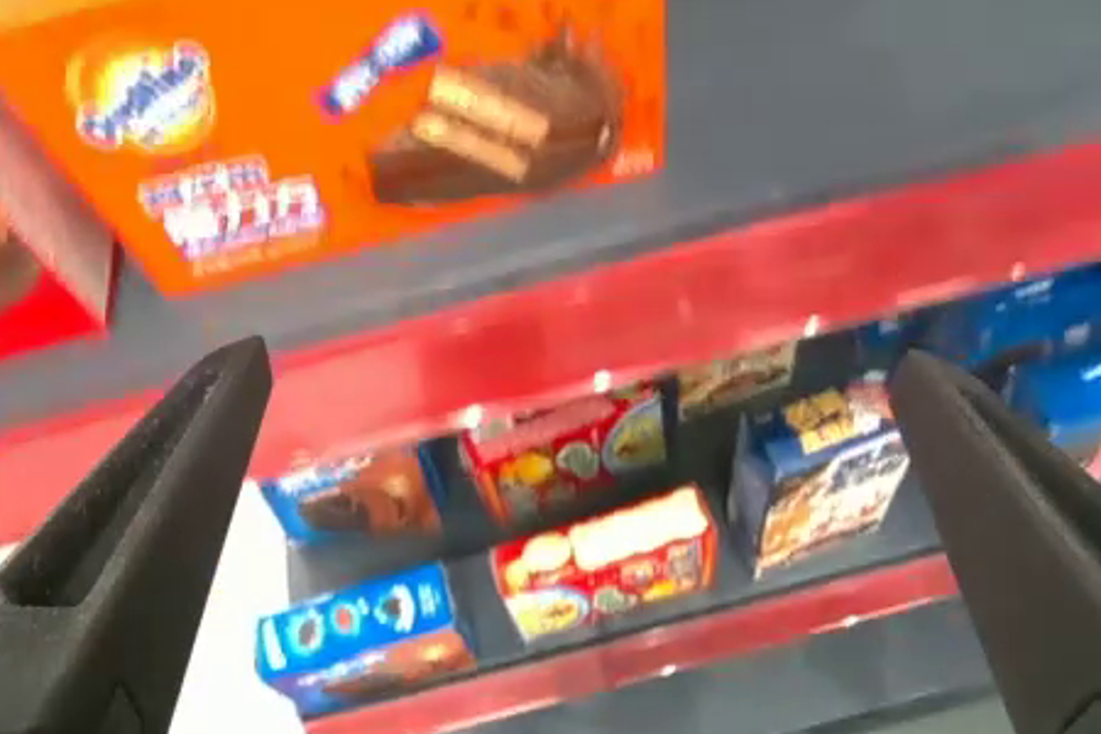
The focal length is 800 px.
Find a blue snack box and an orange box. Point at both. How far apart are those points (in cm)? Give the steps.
Blue snack box: at (360, 642), depth ≈ 51.7 cm
Orange box: at (285, 116), depth ≈ 21.7 cm
Gap across the image ≈ 23.0 cm
Depth gap = 51.7 - 21.7 = 30.0 cm
Total distance = √(gap across the image² + depth gap²) = √(23.0² + 30.0²) = 37.8 cm
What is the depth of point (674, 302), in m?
0.26
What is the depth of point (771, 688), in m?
0.92
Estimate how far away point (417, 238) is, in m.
0.26
